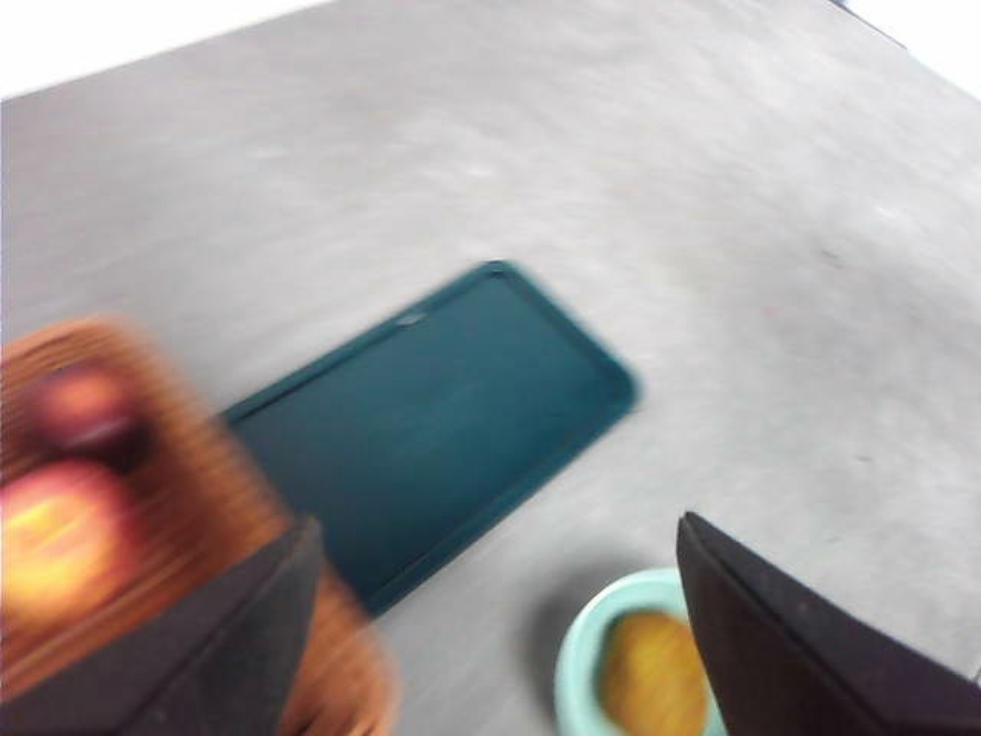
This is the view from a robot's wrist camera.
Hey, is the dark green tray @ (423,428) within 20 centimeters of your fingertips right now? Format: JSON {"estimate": false}
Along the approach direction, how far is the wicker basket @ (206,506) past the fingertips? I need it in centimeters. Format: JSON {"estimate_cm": 23.4}
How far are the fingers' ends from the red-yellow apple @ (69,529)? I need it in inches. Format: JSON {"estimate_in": 11.4}
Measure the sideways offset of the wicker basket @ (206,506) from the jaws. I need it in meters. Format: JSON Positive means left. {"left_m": 0.167}
